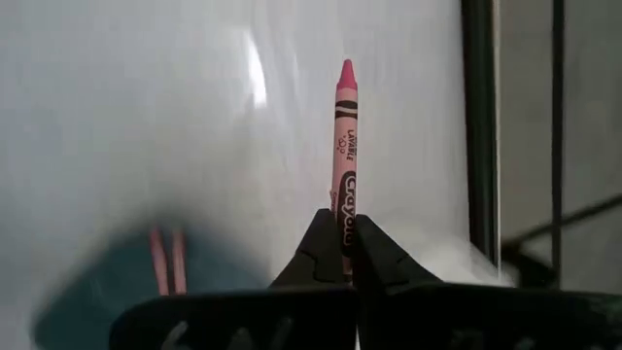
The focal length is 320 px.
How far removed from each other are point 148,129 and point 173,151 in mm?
23

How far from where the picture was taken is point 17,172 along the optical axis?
0.21 meters

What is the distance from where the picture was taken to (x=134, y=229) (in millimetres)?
233

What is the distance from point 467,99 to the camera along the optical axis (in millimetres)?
310

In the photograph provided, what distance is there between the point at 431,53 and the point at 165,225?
0.28m

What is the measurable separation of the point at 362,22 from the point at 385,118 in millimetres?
84

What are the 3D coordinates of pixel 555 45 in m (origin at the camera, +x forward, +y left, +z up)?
(1.352, -1.062, 0.567)

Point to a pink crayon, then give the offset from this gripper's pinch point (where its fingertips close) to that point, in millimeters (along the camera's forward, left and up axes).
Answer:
(347, 146), offset (-4, -1, 28)

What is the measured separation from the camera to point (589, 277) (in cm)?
155.7

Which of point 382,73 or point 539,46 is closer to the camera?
point 382,73

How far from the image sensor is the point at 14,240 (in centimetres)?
21.2

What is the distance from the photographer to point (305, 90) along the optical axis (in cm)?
26.1

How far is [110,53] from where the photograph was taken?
216mm

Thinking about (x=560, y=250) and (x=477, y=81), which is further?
(x=560, y=250)

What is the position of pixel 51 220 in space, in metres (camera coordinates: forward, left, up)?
(0.217, 0.182, -0.031)

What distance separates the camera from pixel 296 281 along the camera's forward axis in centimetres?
6.1

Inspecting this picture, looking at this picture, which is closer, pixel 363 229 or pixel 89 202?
pixel 363 229

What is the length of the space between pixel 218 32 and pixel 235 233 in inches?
6.18
